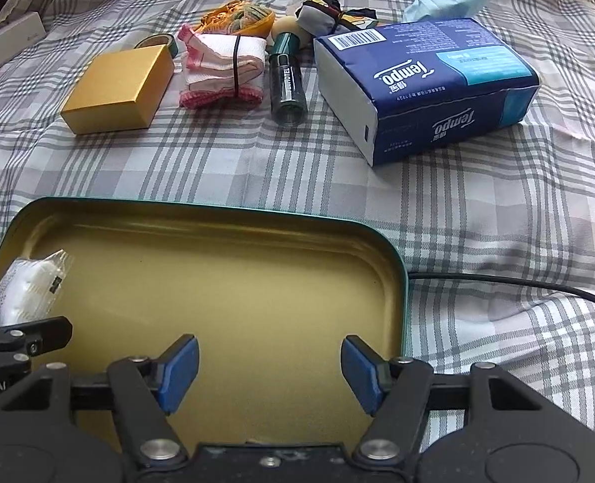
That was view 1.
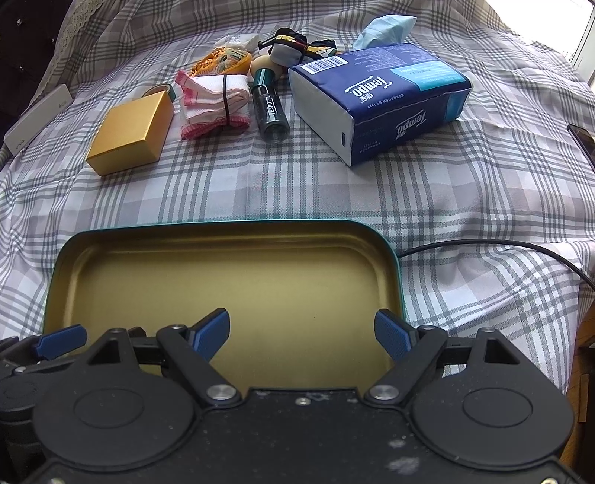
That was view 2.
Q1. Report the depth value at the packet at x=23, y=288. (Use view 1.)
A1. ~16.4cm

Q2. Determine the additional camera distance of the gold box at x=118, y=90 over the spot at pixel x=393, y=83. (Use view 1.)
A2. ~5.8cm

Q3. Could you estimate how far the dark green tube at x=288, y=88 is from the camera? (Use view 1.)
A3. ~27.7cm

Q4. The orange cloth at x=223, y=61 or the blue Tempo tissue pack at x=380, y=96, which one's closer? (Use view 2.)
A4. the blue Tempo tissue pack

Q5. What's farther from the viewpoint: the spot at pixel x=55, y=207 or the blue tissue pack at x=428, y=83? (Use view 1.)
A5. the spot at pixel x=55, y=207

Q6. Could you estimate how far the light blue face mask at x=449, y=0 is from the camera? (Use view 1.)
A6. ~27.7cm

